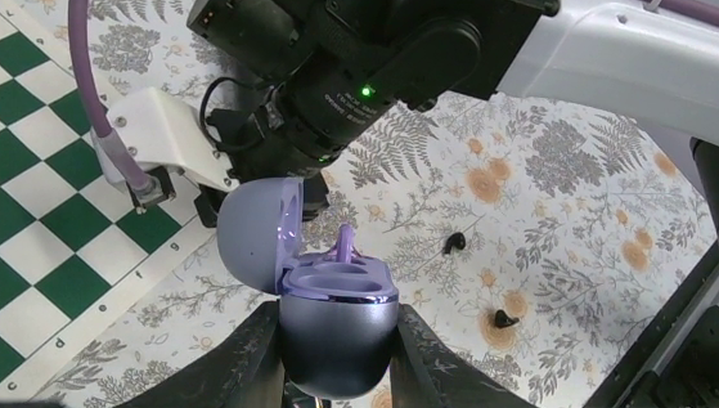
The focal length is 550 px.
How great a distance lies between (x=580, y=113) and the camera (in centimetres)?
79.7

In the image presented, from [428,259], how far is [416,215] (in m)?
0.049

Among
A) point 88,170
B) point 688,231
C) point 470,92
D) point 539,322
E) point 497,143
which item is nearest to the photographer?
point 470,92

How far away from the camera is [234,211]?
0.122 m

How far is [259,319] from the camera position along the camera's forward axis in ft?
0.401

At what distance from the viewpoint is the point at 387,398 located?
442 millimetres

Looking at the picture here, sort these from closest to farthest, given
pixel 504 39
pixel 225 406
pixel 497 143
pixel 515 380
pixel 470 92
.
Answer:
pixel 225 406, pixel 504 39, pixel 470 92, pixel 515 380, pixel 497 143

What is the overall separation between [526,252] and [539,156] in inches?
6.19

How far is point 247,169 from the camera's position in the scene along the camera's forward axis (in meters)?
0.349

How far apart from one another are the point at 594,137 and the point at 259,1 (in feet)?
2.052

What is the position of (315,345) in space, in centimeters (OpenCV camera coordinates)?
(-0.9, 3.0, 11.6)

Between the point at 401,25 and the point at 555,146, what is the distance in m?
0.510

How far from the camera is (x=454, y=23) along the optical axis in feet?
0.865

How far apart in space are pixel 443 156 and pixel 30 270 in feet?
1.379

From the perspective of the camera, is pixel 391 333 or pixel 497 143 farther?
pixel 497 143

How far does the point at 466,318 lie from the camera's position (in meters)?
0.520

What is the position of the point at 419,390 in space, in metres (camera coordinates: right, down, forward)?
(0.010, 0.032, 0.094)

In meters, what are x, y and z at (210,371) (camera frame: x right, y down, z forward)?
(-0.025, 0.028, 0.091)

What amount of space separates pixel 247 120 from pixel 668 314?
1.837 feet

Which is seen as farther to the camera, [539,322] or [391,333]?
[539,322]

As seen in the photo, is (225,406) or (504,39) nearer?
(225,406)

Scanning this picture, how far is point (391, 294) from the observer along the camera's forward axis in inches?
4.80

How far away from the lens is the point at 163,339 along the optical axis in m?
0.392
